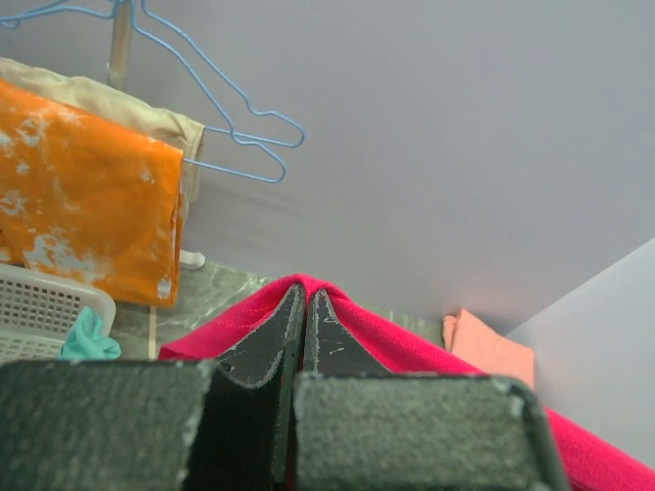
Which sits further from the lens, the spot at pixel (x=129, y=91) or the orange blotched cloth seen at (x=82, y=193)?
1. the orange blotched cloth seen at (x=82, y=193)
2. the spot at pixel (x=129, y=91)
2.
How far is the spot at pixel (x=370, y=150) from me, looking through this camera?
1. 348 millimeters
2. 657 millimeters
2.
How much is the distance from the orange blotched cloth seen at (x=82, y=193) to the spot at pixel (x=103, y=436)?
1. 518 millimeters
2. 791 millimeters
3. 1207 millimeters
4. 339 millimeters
1.
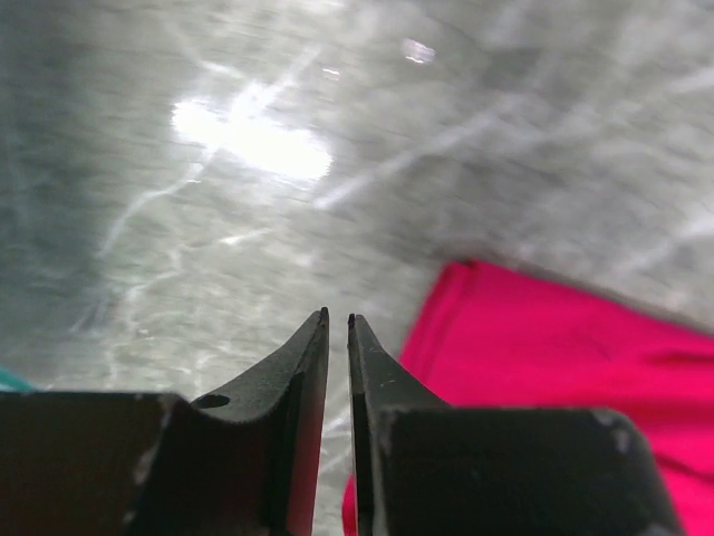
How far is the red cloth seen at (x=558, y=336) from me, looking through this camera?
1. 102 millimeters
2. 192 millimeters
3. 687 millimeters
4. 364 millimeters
2.
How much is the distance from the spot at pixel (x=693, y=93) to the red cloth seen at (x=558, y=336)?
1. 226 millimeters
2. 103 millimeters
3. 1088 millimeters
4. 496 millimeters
2.
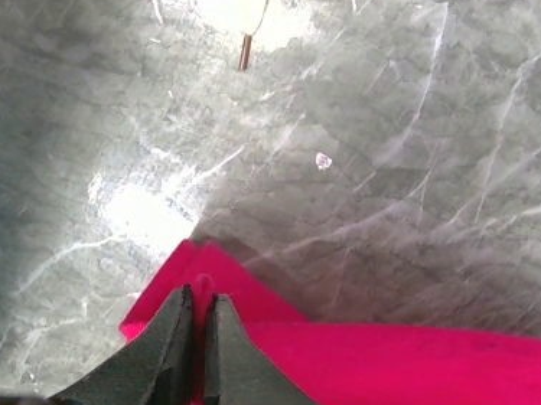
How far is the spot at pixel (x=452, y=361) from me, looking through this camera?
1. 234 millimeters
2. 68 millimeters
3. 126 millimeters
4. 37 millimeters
1.
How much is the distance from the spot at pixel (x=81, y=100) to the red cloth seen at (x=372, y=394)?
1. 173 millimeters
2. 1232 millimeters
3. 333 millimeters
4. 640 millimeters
1.
